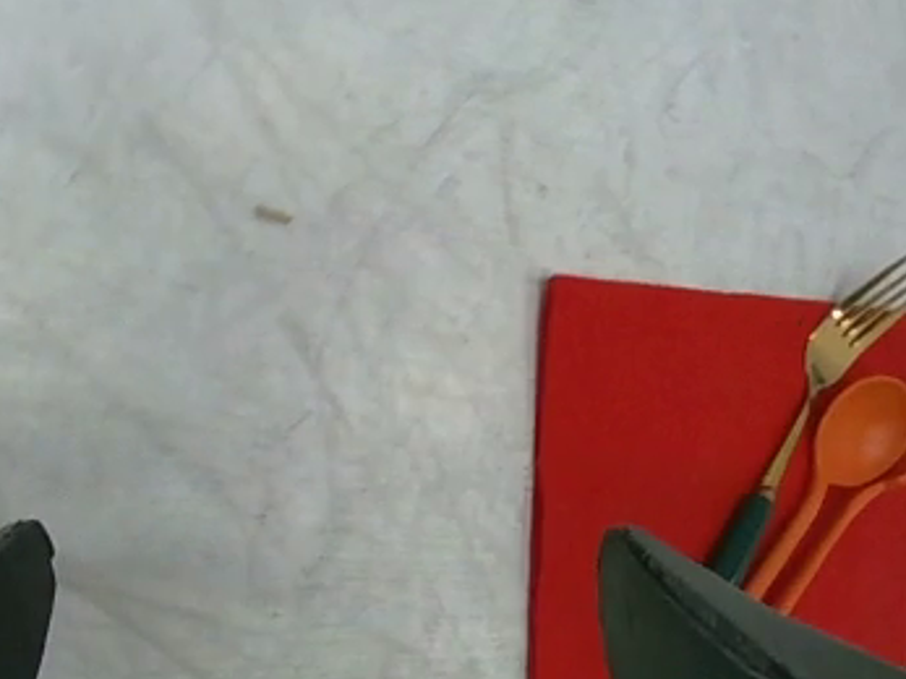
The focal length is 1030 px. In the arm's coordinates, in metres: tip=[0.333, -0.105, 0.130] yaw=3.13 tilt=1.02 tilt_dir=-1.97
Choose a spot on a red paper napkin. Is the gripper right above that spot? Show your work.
Red paper napkin: pixel (667, 387)
Spot straight below the gripper: (101, 504)
Gap right in the picture ~ 0.187 m
Gap up in the picture ~ 0.035 m
Picture right, in the arm's axes = (cos(yaw), sin(yaw)) = (cos(3.13), sin(3.13)) = (-1.000, 0.012)
Picture up, in the arm's axes = (-sin(yaw), cos(yaw)) = (-0.012, -1.000)
Move = gap right * picture right + gap up * picture up = 0.187 * (-1.000, 0.012) + 0.035 * (-0.012, -1.000) = (-0.187, -0.033) m
Target = tip + move = (0.333, -0.105) + (-0.187, -0.033) = (0.146, -0.138) m
Distance to move = sqrt((-0.187)**2 + (-0.033)**2) = 0.190 m
Lined up (within 0.02 m)? 0.190 >= 0.02, so no
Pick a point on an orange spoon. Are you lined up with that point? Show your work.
Orange spoon: pixel (865, 434)
Spot straight below the gripper: (101, 504)
Gap right in the picture ~ 0.281 m
Gap up in the picture ~ 0.021 m
Picture right, in the arm's axes = (cos(yaw), sin(yaw)) = (cos(3.13), sin(3.13)) = (-1.000, 0.012)
Picture up, in the arm's axes = (-sin(yaw), cos(yaw)) = (-0.012, -1.000)
Move = gap right * picture right + gap up * picture up = 0.281 * (-1.000, 0.012) + 0.021 * (-0.012, -1.000) = (-0.281, -0.018) m
Target = tip + move = (0.333, -0.105) + (-0.281, -0.018) = (0.052, -0.123) m
Distance to move = sqrt((-0.281)**2 + (-0.018)**2) = 0.282 m
Lined up (within 0.02 m)? 0.282 >= 0.02, so no
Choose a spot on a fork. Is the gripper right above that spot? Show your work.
Fork: pixel (865, 312)
Spot straight below the gripper: (101, 504)
Gap right in the picture ~ 0.286 m
Gap up in the picture ~ 0.067 m
Picture right, in the arm's axes = (cos(yaw), sin(yaw)) = (cos(3.13), sin(3.13)) = (-1.000, 0.012)
Picture up, in the arm's axes = (-sin(yaw), cos(yaw)) = (-0.012, -1.000)
Move = gap right * picture right + gap up * picture up = 0.286 * (-1.000, 0.012) + 0.067 * (-0.012, -1.000) = (-0.287, -0.064) m
Target = tip + move = (0.333, -0.105) + (-0.287, -0.064) = (0.046, -0.169) m
Distance to move = sqrt((-0.287)**2 + (-0.064)**2) = 0.294 m
Lined up (within 0.02 m)? 0.294 >= 0.02, so no
